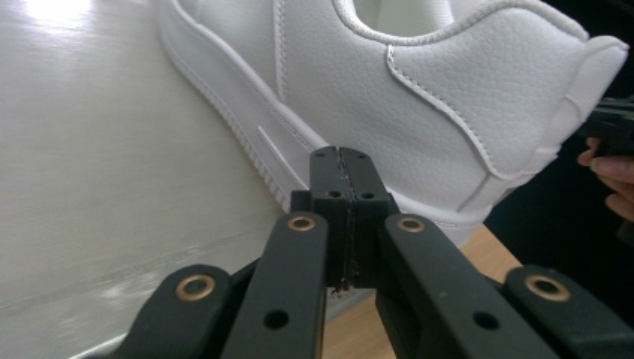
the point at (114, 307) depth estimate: 25.6 cm
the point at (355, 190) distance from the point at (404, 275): 3.0 cm
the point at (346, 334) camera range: 32.6 cm
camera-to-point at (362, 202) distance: 8.6 cm
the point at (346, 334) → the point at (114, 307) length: 21.0 cm
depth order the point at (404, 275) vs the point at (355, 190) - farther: The point at (355, 190)
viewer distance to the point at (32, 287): 24.2 cm
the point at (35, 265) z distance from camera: 25.0 cm
